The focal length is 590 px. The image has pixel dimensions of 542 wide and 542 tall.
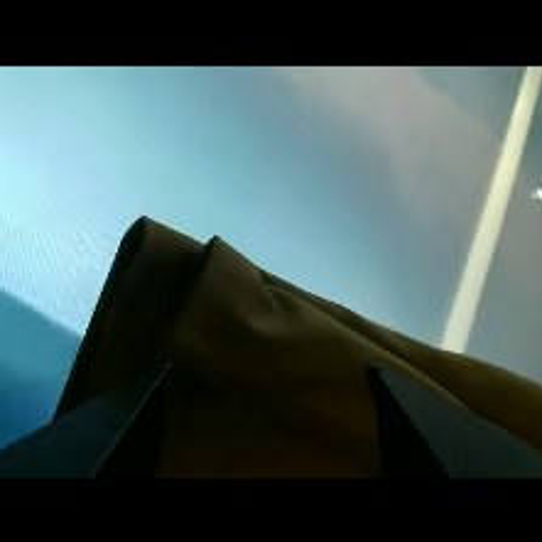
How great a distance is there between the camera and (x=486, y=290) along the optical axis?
351mm

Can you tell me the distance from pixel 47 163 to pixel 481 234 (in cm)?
25.1

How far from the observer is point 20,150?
220mm

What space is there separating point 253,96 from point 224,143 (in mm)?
31

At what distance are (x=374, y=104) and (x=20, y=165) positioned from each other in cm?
19.3

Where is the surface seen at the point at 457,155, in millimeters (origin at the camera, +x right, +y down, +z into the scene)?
(111, -69, 356)

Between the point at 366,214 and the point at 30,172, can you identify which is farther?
the point at 366,214

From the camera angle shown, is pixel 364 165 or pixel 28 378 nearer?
pixel 28 378

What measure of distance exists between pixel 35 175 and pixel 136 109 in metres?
0.053

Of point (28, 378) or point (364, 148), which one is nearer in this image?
point (28, 378)

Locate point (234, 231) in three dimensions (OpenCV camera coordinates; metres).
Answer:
(-0.016, -0.017, 0.263)

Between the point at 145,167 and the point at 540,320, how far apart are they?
0.266 metres

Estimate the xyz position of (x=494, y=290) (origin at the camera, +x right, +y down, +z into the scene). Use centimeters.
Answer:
(13.3, 1.2, 35.4)

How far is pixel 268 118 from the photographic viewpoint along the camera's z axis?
286mm

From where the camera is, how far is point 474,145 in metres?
0.370

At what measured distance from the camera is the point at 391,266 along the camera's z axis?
312mm

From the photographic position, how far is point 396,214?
321 millimetres

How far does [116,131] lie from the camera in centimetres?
24.2

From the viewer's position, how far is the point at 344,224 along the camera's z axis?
299 millimetres

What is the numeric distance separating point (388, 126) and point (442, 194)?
5.1 centimetres

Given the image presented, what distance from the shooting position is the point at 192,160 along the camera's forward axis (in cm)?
25.5
